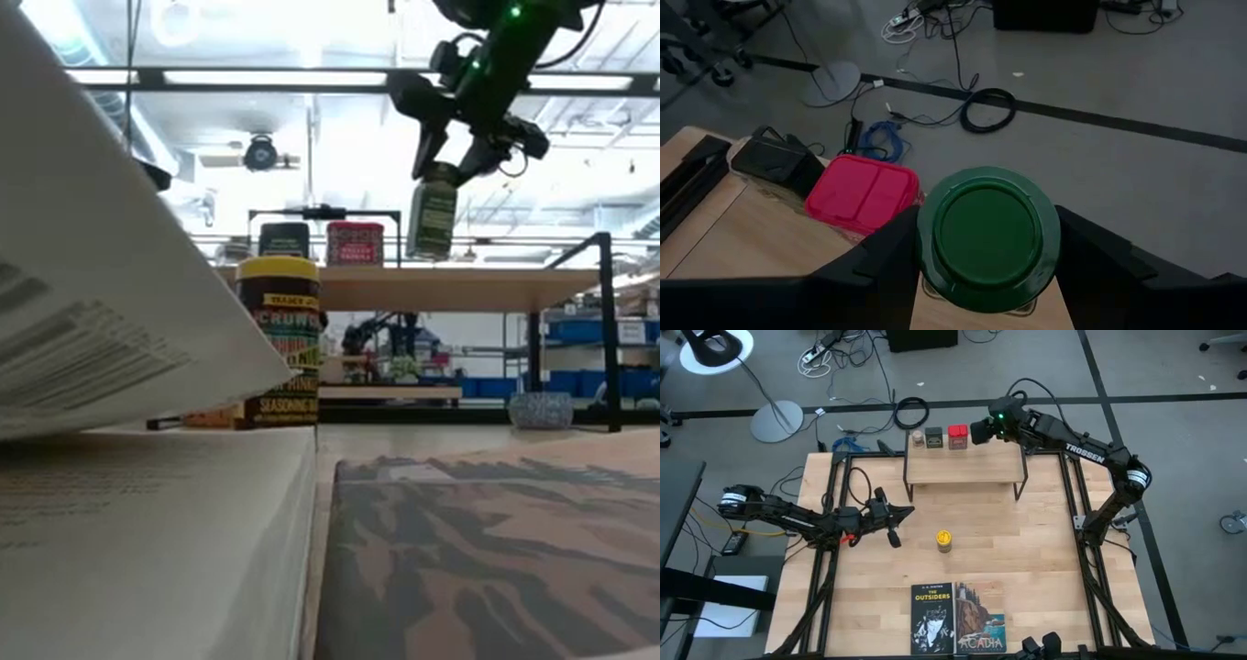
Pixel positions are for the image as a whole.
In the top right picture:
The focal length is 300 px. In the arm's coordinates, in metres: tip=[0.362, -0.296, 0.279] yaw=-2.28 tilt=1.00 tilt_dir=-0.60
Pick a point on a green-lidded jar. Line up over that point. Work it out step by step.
Green-lidded jar: pixel (987, 233)
Going straight down, the gripper lands at: (984, 217)
Error right in the picture ≈ 0.002 m
Error up in the picture ≈ -0.016 m
Picture right, in the arm's axes = (cos(yaw), sin(yaw)) = (cos(-2.28), sin(-2.28)) = (-0.651, -0.759)
Picture up, in the arm's axes = (-sin(yaw), cos(yaw)) = (0.759, -0.651)
Move = error right * picture right + error up * picture up = 0.002 * (-0.651, -0.759) + (-0.016) * (0.759, -0.651) = (-0.013, 0.009) m
Goal = tip + move = (0.362, -0.296) + (-0.013, 0.009) = (0.349, -0.287) m
Distance to move = sqrt((-0.013)^2 + 0.009^2) = 0.016 m
Lined up before moving (within 0.02 m)? 0.016 < 0.02, so yes
